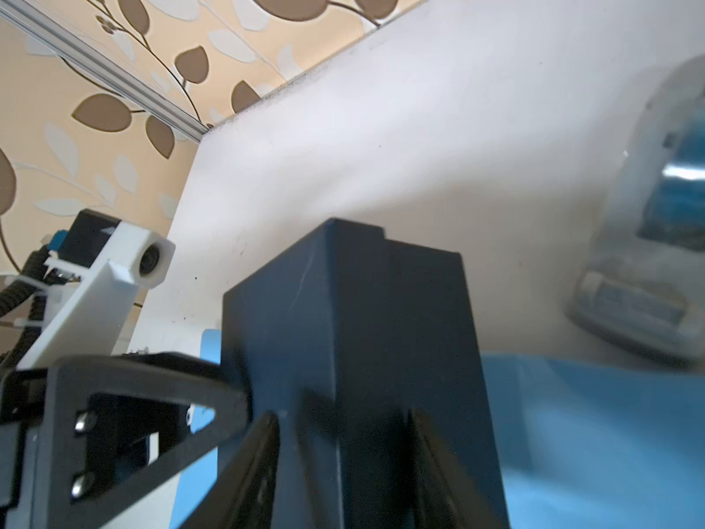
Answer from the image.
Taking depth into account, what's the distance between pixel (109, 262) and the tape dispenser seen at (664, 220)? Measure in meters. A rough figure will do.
Around 0.28 meters.

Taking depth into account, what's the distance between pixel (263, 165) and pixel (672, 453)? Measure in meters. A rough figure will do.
Around 0.47 meters.

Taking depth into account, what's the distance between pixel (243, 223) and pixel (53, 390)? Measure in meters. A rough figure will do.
Around 0.34 meters.

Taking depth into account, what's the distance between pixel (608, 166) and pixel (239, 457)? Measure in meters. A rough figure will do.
Around 0.23 meters.

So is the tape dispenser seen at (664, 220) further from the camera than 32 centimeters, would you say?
No.

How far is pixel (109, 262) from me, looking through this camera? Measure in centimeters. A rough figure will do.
I'd say 17 centimeters.

